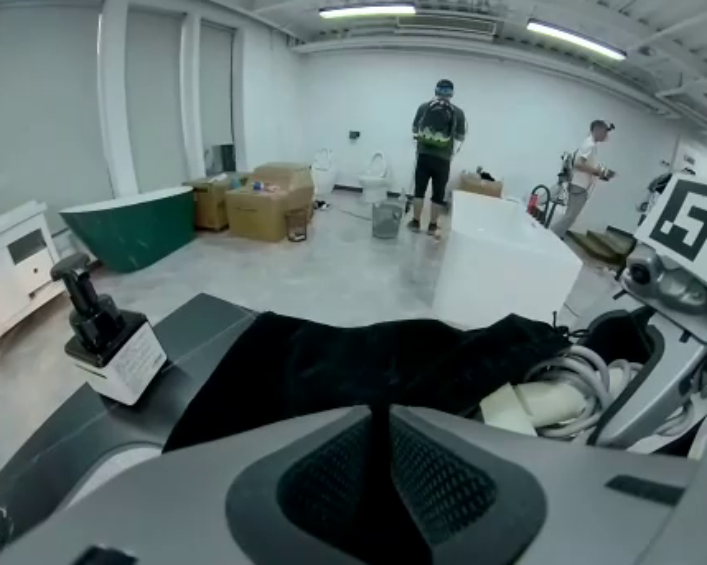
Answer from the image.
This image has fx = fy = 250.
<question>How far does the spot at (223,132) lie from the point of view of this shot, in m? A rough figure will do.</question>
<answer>Approximately 3.06 m.</answer>
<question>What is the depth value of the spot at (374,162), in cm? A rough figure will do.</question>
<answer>Approximately 381 cm.</answer>
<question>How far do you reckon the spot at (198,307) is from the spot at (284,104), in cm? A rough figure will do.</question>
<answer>Approximately 460 cm.</answer>
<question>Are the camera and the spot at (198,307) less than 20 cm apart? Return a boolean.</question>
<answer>False</answer>
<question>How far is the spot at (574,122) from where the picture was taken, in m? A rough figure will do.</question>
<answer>Approximately 2.53 m.</answer>
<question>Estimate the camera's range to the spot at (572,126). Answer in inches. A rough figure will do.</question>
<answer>Approximately 101 in.</answer>
